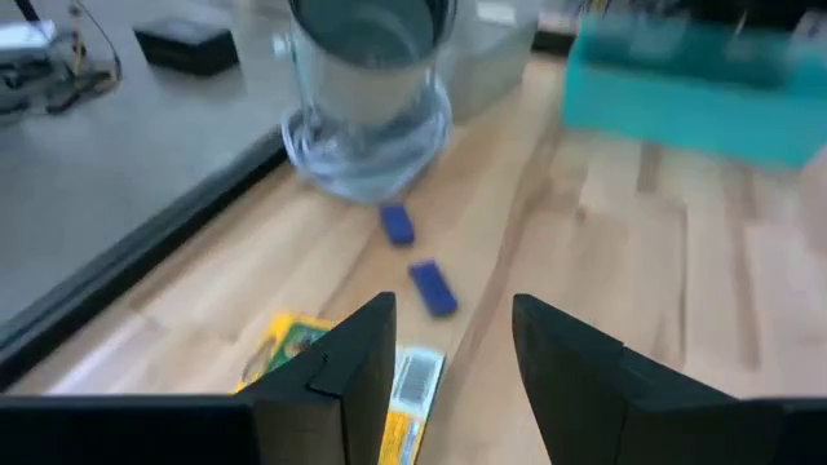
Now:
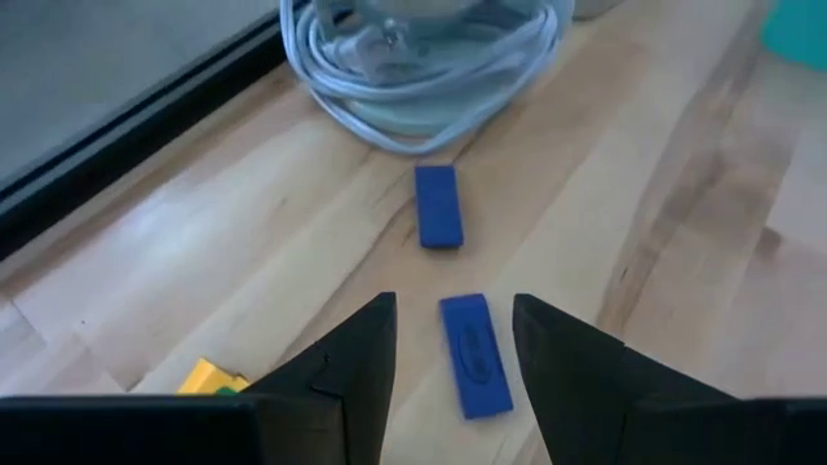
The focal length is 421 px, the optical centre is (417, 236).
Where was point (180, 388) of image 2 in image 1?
[265, 334]
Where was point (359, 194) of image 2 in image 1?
[349, 226]
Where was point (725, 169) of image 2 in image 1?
[552, 185]
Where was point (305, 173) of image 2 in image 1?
[312, 221]
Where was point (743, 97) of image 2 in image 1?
[559, 149]
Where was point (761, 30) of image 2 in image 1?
[565, 115]
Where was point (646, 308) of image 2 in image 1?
[518, 253]
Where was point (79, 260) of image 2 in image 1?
[176, 286]
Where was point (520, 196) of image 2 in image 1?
[443, 214]
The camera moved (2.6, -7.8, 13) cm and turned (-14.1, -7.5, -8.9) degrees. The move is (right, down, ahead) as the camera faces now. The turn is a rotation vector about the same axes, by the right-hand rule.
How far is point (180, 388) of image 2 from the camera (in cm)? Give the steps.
Same point in image 1: (265, 334)
Lens distortion: small
With the camera's turn undone = (265, 334) rotated by (14.1, 7.5, 8.9) degrees = (323, 208)
Shift in y = 208 − 388 = -180 px
Pixels from centre = 208 − 236 = -28 px
Depth = (focal length × move down − pixels from centre × move ahead) / shift = (421 × (-7.8) − (-28) × 13) / (-180) = (-3283.8 − (-364)) / (-180) = -2919.8 / (-180) = 16.2 cm
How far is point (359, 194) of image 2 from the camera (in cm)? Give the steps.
Same point in image 1: (349, 226)
Lens distortion: small
With the camera's turn undone = (349, 226) rotated by (14.1, 7.5, 8.9) degrees = (414, 114)
Shift in y = 114 − 194 = -80 px
Pixels from centre = 114 − 236 = -122 px
Depth = (focal length × move down − pixels from centre × move ahead) / shift = (421 × (-7.8) − (-122) × 13) / (-80) = (-3283.8 − (-1586)) / (-80) = -1697.8 / (-80) = 21.2 cm
